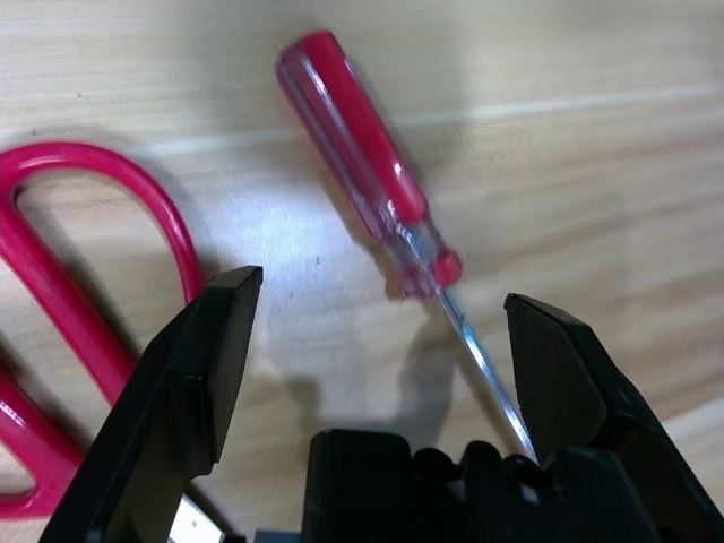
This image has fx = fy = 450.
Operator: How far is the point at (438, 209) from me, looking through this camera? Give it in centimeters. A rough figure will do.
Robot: Roughly 15 cm from the viewpoint.
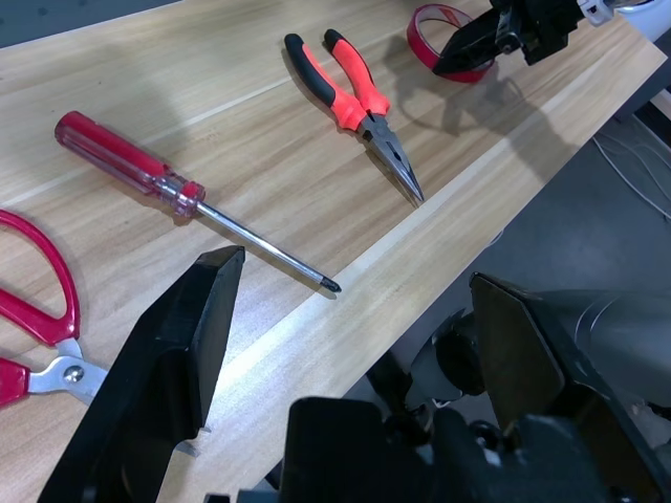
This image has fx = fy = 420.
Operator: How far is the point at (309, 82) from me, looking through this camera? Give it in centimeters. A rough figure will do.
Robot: Roughly 29 cm from the viewpoint.
